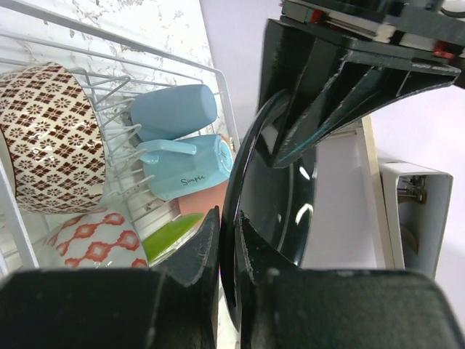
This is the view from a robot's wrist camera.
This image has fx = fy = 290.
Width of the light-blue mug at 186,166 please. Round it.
Approximately 7 centimeters.
